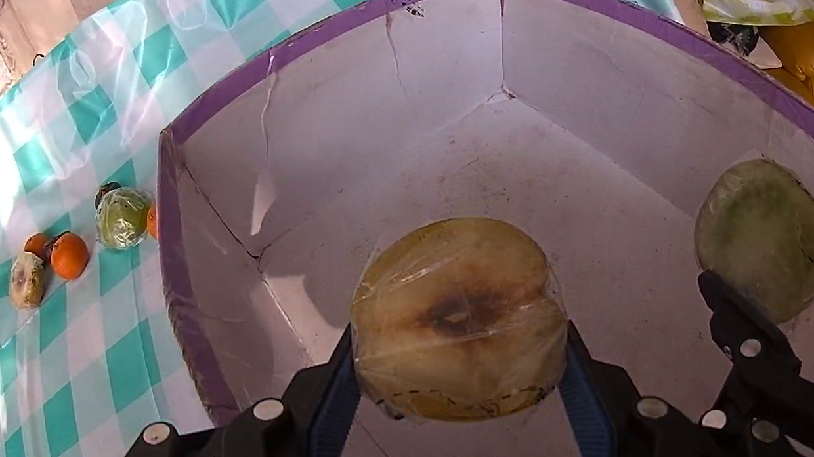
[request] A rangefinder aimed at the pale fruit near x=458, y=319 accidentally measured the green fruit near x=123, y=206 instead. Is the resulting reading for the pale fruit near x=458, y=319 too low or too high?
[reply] too high
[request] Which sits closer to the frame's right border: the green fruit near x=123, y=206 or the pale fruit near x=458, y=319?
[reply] the pale fruit
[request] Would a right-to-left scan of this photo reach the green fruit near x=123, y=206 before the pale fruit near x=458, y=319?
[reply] no
